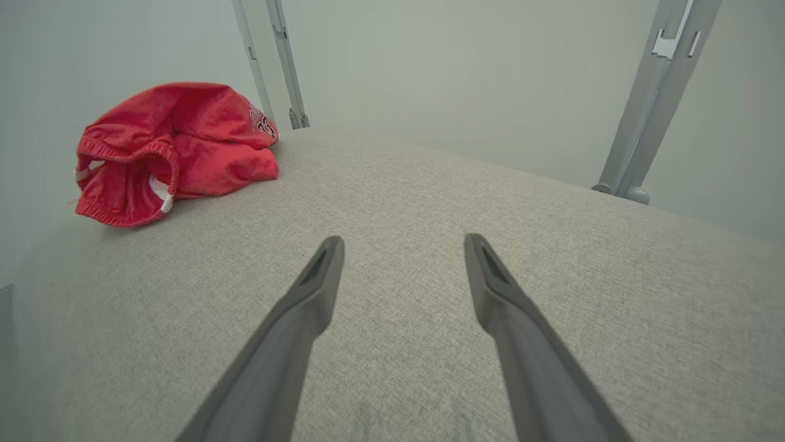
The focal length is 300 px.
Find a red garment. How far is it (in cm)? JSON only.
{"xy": [162, 154], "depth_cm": 30.2}
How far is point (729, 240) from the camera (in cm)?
25.6
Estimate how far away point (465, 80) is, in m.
0.664
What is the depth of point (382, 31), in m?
0.737
